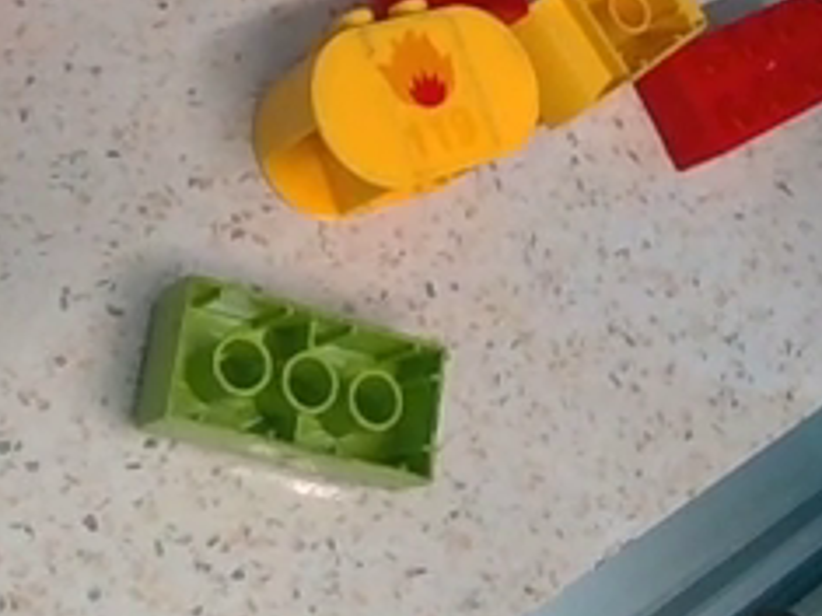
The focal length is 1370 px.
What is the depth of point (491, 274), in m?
0.35
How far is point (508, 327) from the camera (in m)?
0.34
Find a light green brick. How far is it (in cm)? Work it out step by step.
Location: (292, 383)
Edge pixels: (149, 343), (439, 422)
Size in pixels = √((439 - 149)² + (422 - 343)²) = 301 px
Physical size ≈ 6.7 cm
Depth = focal length × physical size / size in pixels = 1370 × 6.7 / 301 = 30.5 cm
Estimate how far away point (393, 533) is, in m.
0.32
